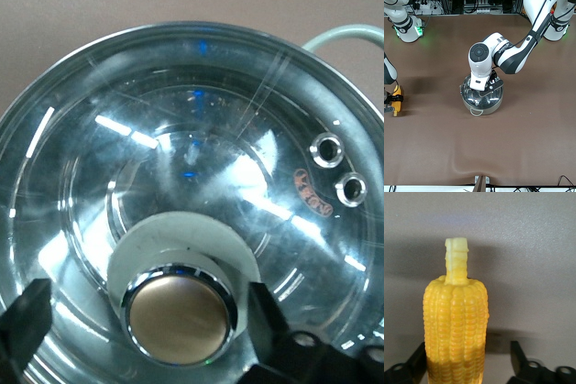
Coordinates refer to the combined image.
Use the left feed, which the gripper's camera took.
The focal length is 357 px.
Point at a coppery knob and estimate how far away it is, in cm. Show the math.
Pixel: (182, 316)
Edges: (125, 313), (235, 318)
Span in pixels = sqrt((235 - 125)^2 + (318 - 313)^2) = 110 px
Real span: about 4.5 cm
Distance from the camera = focal length * real span / span in pixels = 357 * 4.5 / 110 = 14.6 cm
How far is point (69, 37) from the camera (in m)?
0.304
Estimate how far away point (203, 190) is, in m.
0.218
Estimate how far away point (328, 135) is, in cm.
18.1
